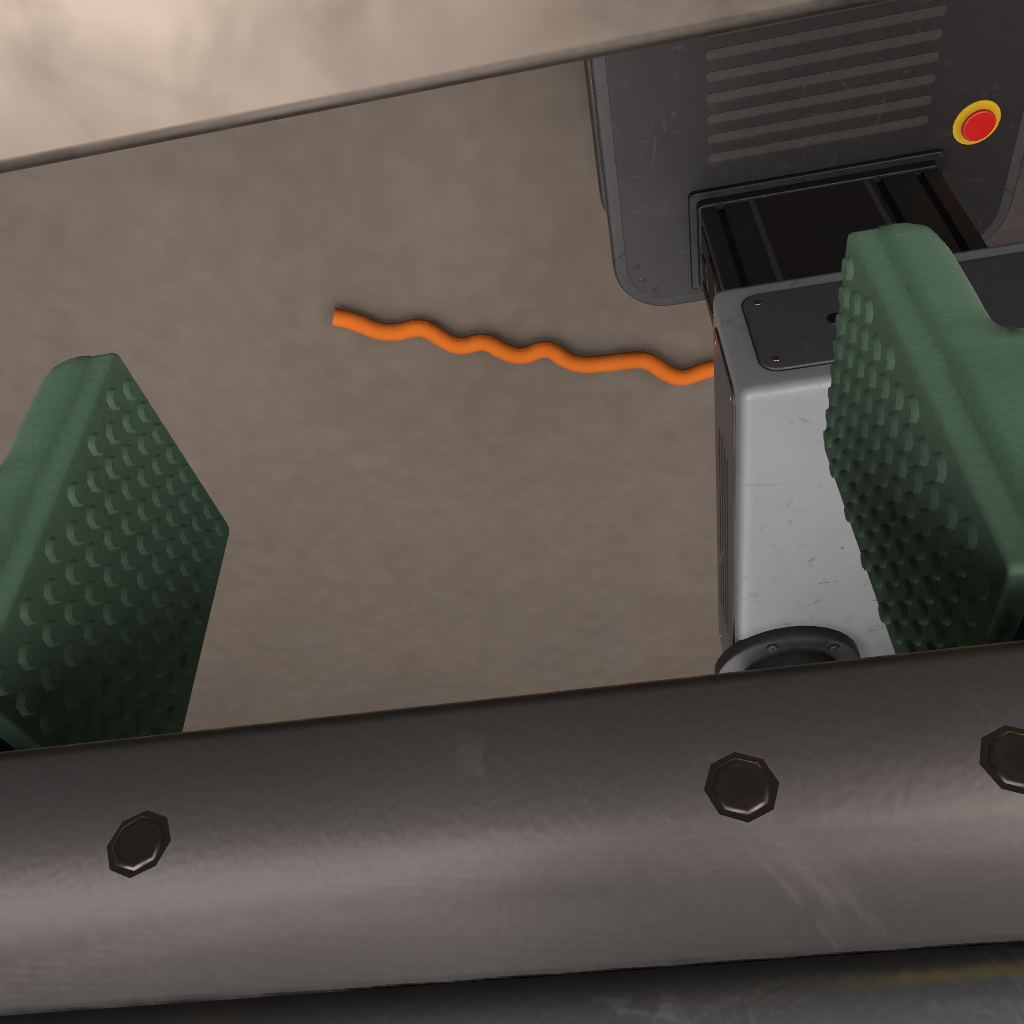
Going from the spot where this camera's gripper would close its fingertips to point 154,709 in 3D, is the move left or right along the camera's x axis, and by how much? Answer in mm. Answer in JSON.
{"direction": "left", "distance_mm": 44}

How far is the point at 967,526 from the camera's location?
0.272ft

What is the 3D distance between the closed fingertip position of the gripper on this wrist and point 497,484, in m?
1.615

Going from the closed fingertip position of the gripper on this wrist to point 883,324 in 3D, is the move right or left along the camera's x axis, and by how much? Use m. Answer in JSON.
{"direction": "right", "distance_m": 0.044}

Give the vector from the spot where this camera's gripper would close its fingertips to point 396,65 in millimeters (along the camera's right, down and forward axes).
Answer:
(-47, -175, 261)

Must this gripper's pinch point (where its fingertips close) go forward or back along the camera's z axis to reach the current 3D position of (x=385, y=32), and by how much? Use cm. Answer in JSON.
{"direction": "forward", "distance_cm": 25.1}

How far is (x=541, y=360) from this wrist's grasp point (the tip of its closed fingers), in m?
1.408

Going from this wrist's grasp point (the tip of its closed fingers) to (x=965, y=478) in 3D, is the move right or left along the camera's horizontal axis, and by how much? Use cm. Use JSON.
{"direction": "right", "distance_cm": 4.4}

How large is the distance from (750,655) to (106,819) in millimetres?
524

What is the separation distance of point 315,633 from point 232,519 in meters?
0.421

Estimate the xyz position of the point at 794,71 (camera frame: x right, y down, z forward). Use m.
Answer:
(0.284, -0.443, 0.920)

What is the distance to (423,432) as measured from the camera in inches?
64.44

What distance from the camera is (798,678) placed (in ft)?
0.216

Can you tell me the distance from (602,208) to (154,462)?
4.165 ft

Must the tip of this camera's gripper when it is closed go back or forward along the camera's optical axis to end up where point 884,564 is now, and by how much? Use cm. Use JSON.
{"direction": "back", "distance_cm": 1.8}

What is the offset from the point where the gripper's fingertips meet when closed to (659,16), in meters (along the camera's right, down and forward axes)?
(0.064, -0.190, 0.249)

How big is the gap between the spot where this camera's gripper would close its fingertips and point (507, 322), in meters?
1.358

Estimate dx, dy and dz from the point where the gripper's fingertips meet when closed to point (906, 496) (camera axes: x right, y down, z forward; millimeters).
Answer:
(46, 14, -31)

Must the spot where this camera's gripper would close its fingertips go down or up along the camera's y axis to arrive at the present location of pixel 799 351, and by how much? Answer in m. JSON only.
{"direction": "up", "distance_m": 0.057}

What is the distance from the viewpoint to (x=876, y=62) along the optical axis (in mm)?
915
